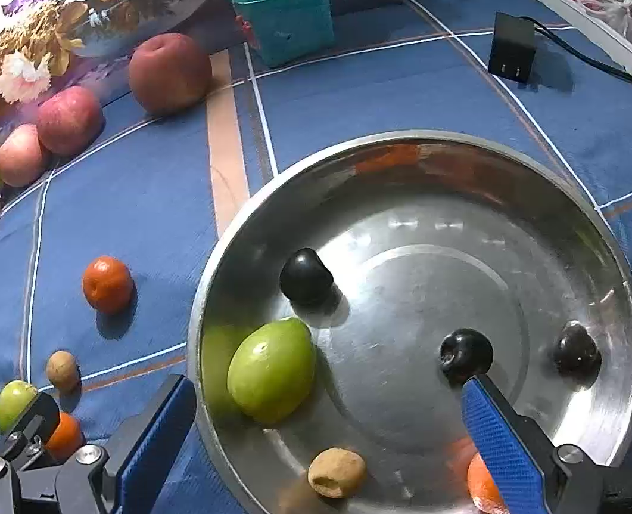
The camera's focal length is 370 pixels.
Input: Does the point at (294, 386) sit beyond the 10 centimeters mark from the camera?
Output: Yes.
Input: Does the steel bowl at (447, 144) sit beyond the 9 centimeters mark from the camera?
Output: Yes.
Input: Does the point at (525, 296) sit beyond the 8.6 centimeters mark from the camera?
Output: Yes.
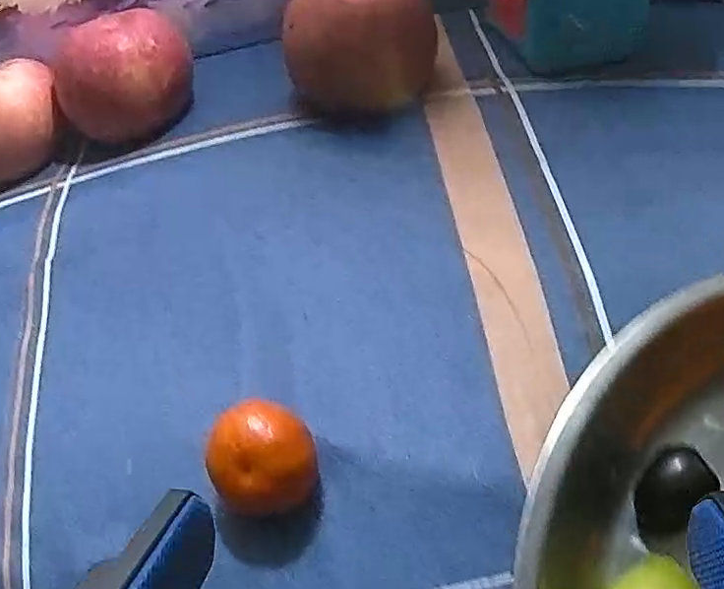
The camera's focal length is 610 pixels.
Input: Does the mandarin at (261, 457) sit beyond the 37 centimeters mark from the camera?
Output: No.
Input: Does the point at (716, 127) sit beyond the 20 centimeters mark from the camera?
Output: Yes.
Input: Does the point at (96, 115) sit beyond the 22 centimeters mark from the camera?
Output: Yes.
